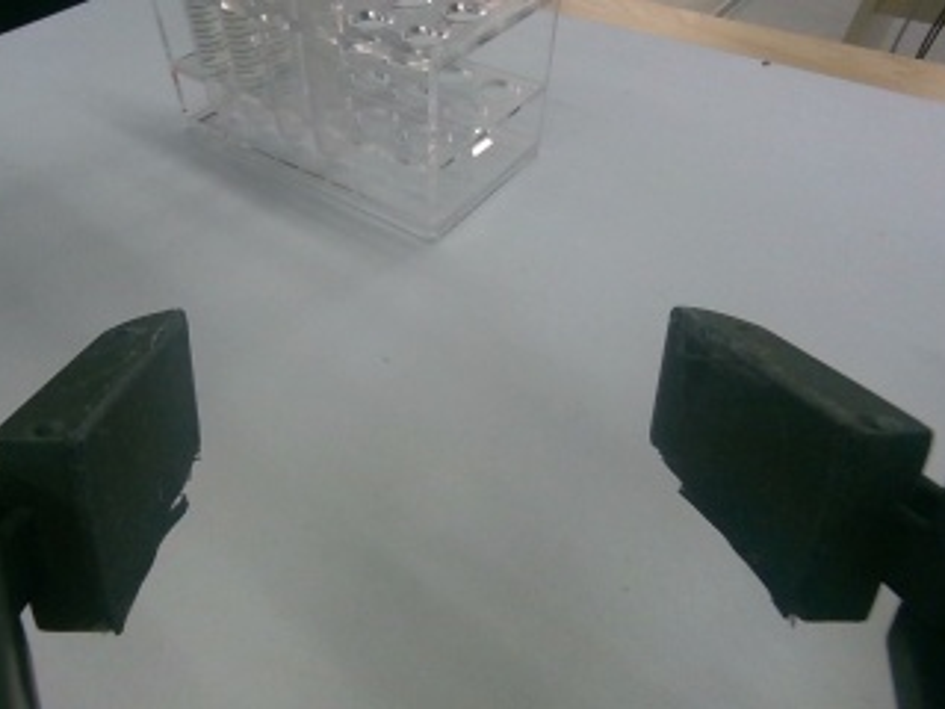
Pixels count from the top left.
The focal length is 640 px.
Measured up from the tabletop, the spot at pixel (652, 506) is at 0.0 centimeters.
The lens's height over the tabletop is 16.1 centimeters.
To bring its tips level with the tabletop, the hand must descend 7.2 centimeters.
